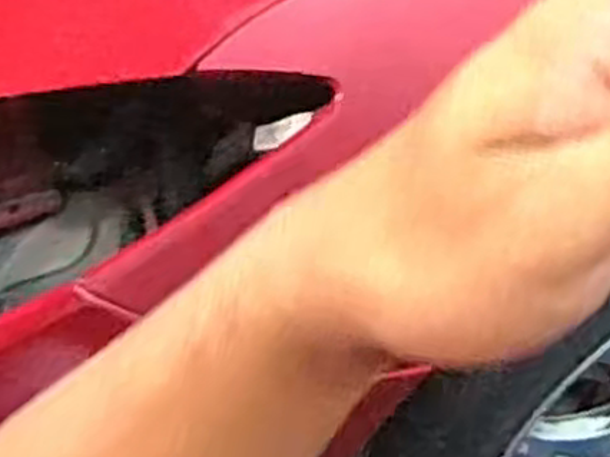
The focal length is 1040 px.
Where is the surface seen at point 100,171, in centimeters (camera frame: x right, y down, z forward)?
(-17.4, -5.2, 94.0)

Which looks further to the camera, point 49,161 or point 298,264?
point 49,161

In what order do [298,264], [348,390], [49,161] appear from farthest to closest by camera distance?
[49,161] > [348,390] > [298,264]

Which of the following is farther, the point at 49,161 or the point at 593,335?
the point at 49,161

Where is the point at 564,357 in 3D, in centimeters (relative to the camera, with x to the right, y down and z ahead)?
(20.1, 10.1, 79.9)

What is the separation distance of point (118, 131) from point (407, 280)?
737 millimetres

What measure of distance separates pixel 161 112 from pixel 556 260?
0.768 m

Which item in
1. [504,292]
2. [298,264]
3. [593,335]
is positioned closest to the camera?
[504,292]

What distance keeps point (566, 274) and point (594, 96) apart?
0.036m

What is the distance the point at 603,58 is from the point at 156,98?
29.97 inches

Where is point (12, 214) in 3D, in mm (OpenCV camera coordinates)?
(-242, -15, 925)

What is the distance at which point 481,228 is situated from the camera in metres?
0.207

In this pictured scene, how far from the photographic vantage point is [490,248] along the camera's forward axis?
0.206 meters

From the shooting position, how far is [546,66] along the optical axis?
20.4 centimetres

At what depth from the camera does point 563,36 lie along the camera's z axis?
20.3 cm

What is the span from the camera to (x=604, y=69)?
20.1 cm

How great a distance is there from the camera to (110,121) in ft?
3.015

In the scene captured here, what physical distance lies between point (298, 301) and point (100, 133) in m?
0.696

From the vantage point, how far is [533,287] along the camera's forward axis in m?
0.207

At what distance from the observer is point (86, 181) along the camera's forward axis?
937mm

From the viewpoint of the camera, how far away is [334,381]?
0.913 ft

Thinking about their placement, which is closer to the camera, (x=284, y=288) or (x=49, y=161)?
(x=284, y=288)
